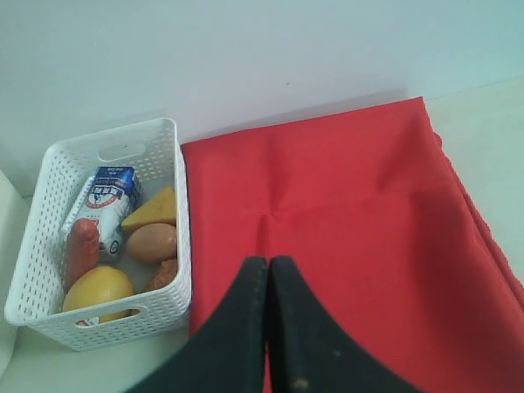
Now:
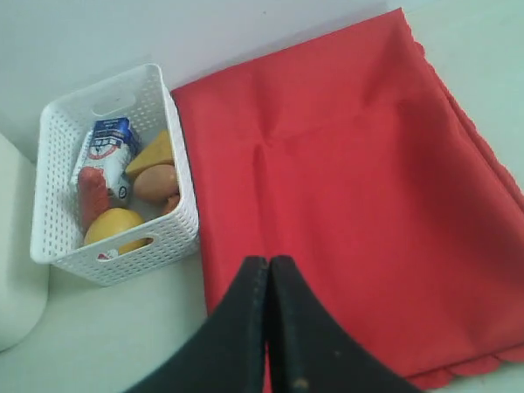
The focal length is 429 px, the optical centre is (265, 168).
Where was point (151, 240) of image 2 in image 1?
[137, 312]
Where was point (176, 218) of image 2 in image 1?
[169, 293]
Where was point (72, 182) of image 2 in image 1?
[63, 230]
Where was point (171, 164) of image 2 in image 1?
[172, 225]
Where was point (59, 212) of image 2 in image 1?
[44, 263]
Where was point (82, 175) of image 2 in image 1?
[76, 227]
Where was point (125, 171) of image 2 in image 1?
[121, 224]
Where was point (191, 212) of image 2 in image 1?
[186, 286]
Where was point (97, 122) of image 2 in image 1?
[100, 168]
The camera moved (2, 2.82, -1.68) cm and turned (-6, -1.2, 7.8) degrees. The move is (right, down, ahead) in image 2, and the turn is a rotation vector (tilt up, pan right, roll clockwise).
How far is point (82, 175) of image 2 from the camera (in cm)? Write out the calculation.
Match in image 1: (76, 227)
Lens distortion: small
Corrected for the turn = (76, 227) rotated by (6, 1.2, -7.8) degrees = (95, 205)
Disparity in y = 205 − 175 = 30 px
Pixels from centre = 205 − 168 = 37 px
Depth = (focal length × move down − pixels from centre × move ahead) / disparity = (429 × 2.82 − 37 × (-1.68)) / 30 = (1209.78 − (-62.16)) / 30 = 1271.94 / 30 = 42.4 cm
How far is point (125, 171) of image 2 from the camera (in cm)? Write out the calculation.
Match in image 1: (121, 224)
Lens distortion: small
Corrected for the turn = (121, 224) rotated by (6, 1.2, -7.8) degrees = (138, 197)
Disparity in y = 197 − 171 = 26 px
Pixels from centre = 197 − 168 = 29 px
Depth = (focal length × move down − pixels from centre × move ahead) / disparity = (429 × 2.82 − 29 × (-1.68)) / 26 = (1209.78 − (-48.72)) / 26 = 1258.5 / 26 = 48.4 cm
